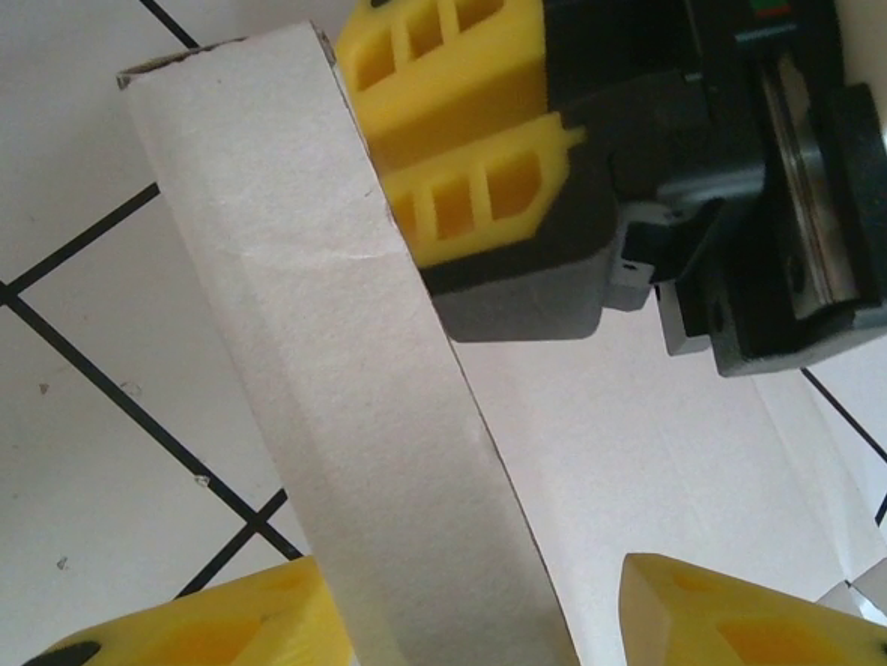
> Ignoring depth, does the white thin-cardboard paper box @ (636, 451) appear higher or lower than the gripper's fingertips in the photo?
higher
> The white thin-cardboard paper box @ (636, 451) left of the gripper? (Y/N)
N
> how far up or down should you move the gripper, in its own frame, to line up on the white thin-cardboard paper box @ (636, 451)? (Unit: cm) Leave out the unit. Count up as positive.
-6.2
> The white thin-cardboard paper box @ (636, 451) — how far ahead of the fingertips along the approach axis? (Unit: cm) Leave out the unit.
12.5
